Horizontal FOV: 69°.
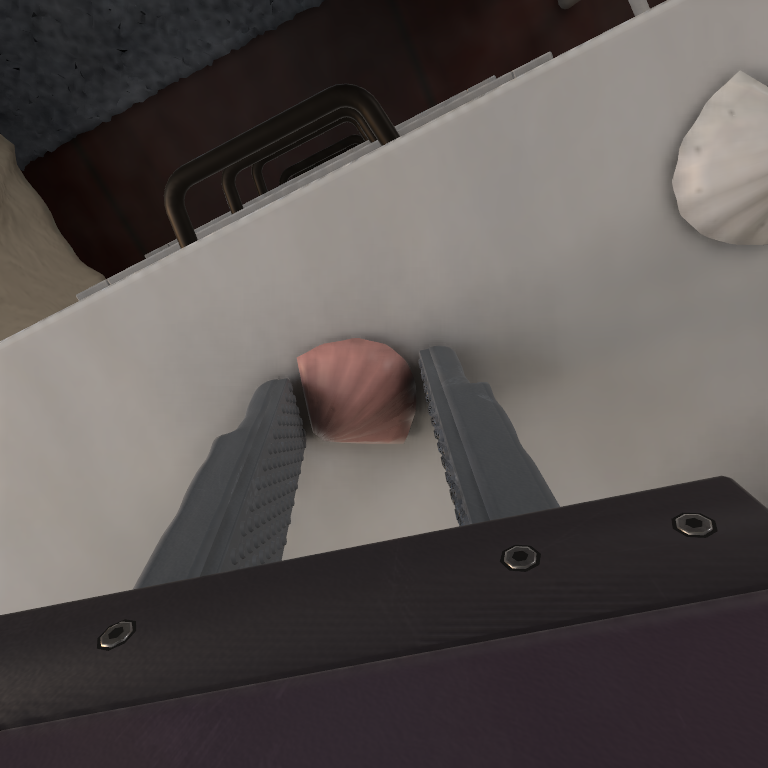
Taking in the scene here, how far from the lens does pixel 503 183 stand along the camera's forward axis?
164 mm

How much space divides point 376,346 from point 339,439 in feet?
0.109

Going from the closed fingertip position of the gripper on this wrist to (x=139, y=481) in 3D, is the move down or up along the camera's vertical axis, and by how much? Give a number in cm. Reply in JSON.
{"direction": "down", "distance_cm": 3.0}

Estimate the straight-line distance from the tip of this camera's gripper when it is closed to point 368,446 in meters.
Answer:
0.020

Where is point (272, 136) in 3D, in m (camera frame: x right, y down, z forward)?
(-0.051, -0.113, 0.255)

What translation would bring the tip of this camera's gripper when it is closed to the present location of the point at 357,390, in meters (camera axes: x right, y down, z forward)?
(-0.001, -0.002, -0.011)

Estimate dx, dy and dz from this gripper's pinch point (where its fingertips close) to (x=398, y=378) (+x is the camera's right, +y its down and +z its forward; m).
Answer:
(0.012, -0.006, -0.006)

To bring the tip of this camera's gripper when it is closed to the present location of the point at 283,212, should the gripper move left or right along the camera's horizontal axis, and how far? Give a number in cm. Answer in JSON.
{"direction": "left", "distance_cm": 2.2}

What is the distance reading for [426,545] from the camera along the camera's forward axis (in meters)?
0.072

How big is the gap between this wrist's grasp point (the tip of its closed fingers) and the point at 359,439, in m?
0.015

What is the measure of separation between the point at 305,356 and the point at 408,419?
0.041m

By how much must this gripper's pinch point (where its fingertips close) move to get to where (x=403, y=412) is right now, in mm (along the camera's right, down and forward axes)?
(14, 5, -1)

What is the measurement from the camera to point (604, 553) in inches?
2.54

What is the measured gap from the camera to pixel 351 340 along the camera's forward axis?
178 millimetres

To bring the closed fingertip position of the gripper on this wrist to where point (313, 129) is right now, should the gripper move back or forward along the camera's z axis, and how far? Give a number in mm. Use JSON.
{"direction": "forward", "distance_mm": 189}

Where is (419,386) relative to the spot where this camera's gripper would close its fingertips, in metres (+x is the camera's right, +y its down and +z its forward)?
(0.020, -0.003, 0.001)

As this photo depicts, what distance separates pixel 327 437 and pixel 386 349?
0.114 feet

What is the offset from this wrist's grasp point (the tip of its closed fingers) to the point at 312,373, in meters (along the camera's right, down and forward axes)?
(-0.015, -0.008, -0.007)

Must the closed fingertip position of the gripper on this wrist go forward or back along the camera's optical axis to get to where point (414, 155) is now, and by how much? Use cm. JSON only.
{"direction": "back", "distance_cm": 2.5}

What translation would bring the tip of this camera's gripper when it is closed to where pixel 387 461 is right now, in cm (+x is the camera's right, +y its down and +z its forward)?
(0.9, 2.3, 1.1)
